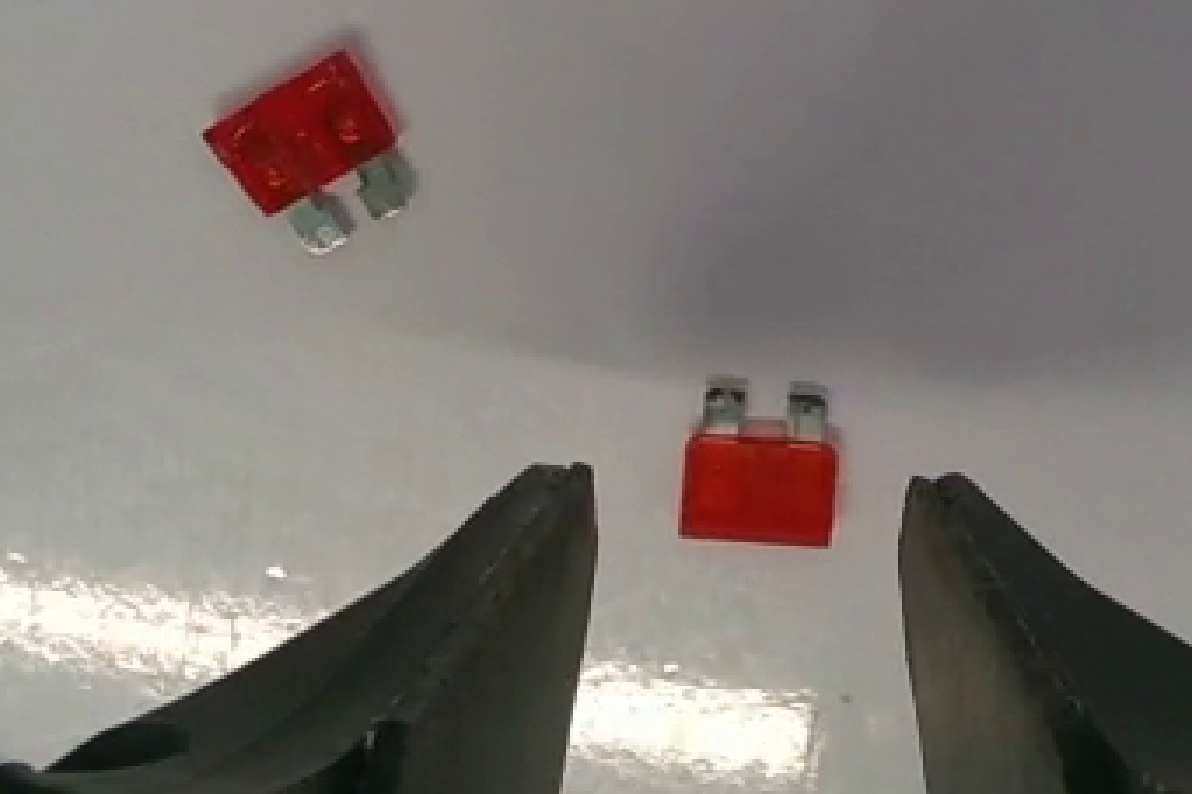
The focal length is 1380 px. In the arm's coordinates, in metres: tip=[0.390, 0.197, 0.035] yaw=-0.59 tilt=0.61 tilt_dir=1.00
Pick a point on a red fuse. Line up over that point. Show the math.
Red fuse: at (756, 473)
Where the gripper would land: (728, 437)
Offset right in the picture ≈ 0.003 m
Offset up in the picture ≈ -0.005 m
Picture right, in the arm's axes = (cos(yaw), sin(yaw)) = (cos(-0.59), sin(-0.59)) = (0.831, -0.556)
Picture up, in the arm's axes = (-sin(yaw), cos(yaw)) = (0.556, 0.831)
Move = offset right * picture right + offset up * picture up = 0.003 * (0.831, -0.556) + (-0.005) * (0.556, 0.831) = (0.000, -0.006) m
Target = tip + move = (0.390, 0.197) + (0.000, -0.006) = (0.390, 0.191) m
Distance to move = sqrt(0.000^2 + (-0.006)^2) = 0.006 m
Lined up before the move (within 0.02 m)? 0.006 < 0.02, so yes
